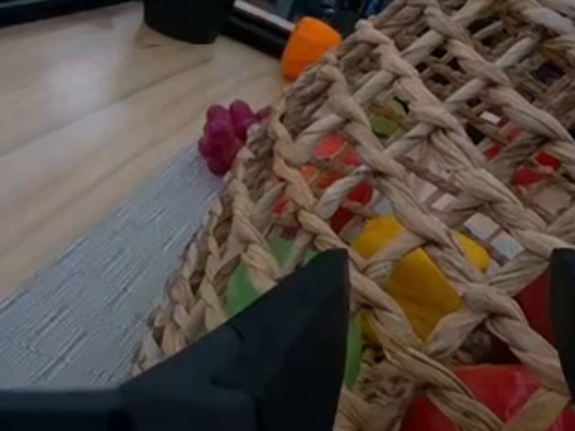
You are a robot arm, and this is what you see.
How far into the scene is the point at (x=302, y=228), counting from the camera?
Approx. 6.1 inches
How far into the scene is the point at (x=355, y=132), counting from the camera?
Approx. 6.2 inches
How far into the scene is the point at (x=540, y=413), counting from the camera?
Approx. 4.3 inches
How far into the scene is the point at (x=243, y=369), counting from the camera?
Approx. 2.7 inches
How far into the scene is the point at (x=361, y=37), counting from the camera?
Approx. 7.3 inches
